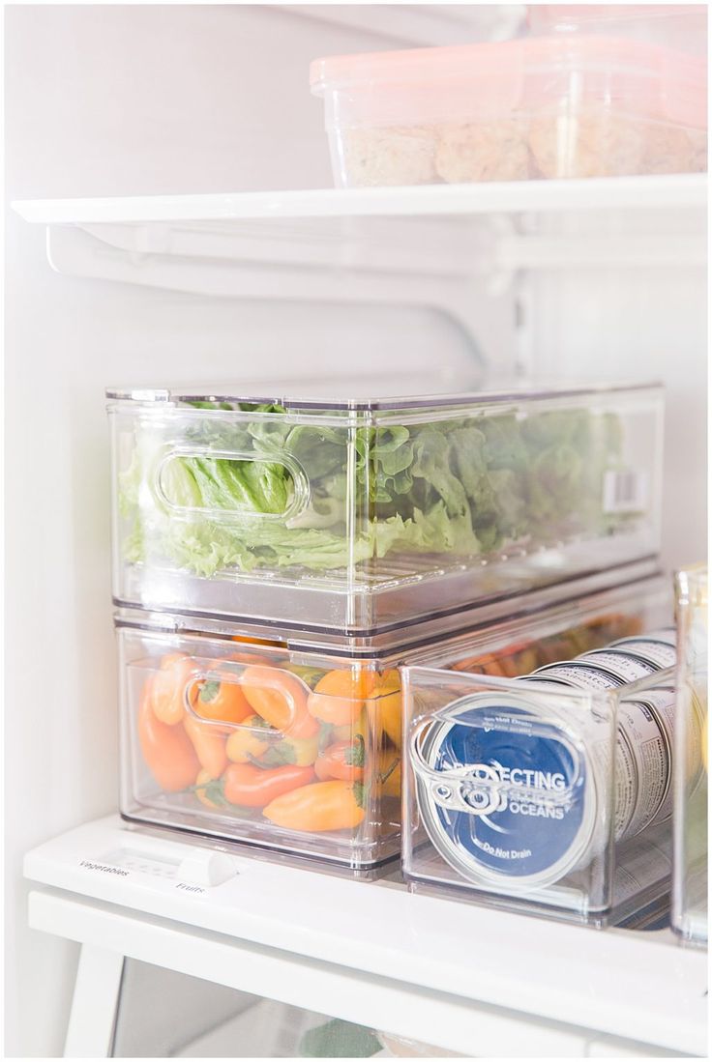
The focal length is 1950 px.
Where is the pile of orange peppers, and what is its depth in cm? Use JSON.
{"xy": [274, 738], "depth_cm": 92.2}
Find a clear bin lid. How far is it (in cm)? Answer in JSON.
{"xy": [362, 392], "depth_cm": 97.0}
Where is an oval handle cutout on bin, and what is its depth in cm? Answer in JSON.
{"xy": [229, 485], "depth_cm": 92.2}
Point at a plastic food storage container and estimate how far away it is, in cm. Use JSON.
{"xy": [373, 500], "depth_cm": 89.2}
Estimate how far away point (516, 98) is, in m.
0.862
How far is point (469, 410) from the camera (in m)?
0.962
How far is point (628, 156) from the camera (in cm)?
85.1
